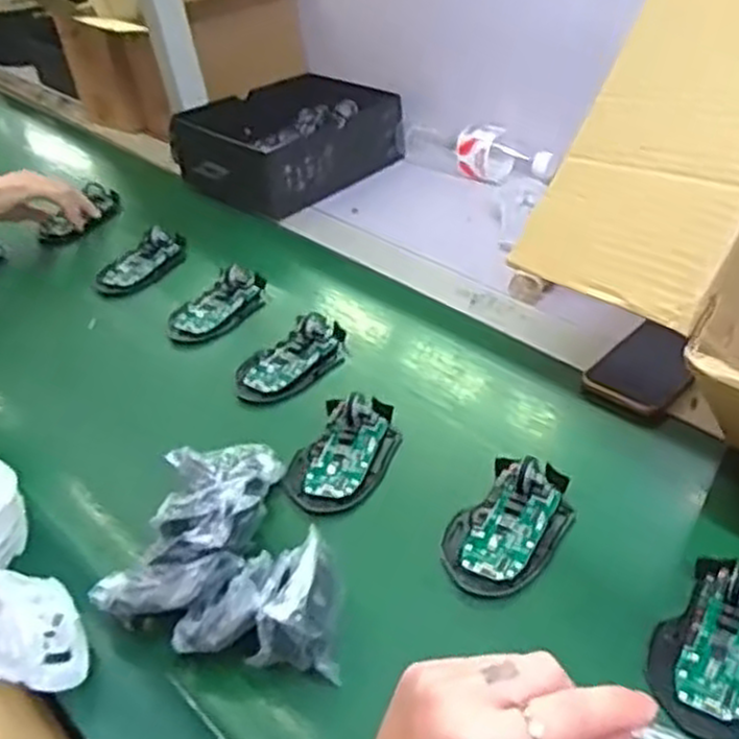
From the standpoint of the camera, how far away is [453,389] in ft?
2.290

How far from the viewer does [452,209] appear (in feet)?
3.062

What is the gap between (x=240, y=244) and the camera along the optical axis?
95.0 cm

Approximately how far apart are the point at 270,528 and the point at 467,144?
1.880ft

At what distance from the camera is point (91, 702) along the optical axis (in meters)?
0.525

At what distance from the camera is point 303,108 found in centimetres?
113.8

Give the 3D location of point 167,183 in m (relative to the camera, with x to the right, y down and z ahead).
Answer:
(-0.249, -0.237, 1.049)

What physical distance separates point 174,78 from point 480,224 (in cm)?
42.9

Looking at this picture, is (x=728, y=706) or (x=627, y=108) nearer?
(x=728, y=706)

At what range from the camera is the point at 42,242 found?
1.031 m

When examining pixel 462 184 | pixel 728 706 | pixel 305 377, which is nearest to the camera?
pixel 728 706

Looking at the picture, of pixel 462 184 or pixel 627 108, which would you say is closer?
pixel 627 108

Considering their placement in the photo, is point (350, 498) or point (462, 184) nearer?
point (350, 498)

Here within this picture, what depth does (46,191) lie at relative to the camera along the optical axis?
0.978 m

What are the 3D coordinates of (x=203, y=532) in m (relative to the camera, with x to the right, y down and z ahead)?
(-0.105, 0.104, 0.549)

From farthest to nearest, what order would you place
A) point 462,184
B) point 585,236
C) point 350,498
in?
point 462,184
point 350,498
point 585,236

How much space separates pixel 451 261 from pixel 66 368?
0.398m

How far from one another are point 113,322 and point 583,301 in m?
0.472

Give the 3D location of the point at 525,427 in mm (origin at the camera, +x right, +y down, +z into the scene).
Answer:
(131, 47, 662)

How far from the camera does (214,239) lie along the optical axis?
3.139 feet

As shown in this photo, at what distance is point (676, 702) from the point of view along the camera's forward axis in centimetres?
45.2

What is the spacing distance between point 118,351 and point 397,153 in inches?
17.89

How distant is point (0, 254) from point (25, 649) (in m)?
0.630
